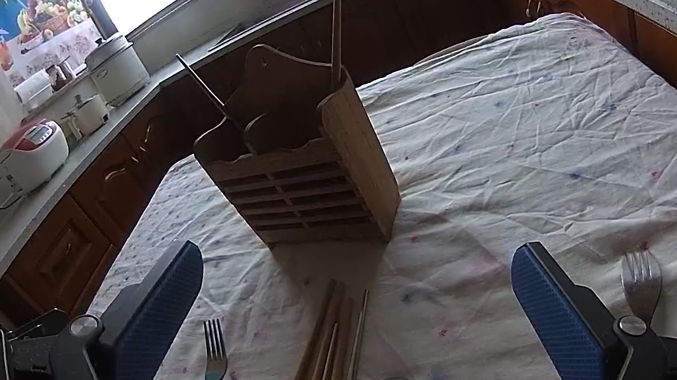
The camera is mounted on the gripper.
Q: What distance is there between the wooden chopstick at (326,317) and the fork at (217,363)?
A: roughly 4.4 inches
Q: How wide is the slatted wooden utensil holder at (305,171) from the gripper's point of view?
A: roughly 7.6 inches
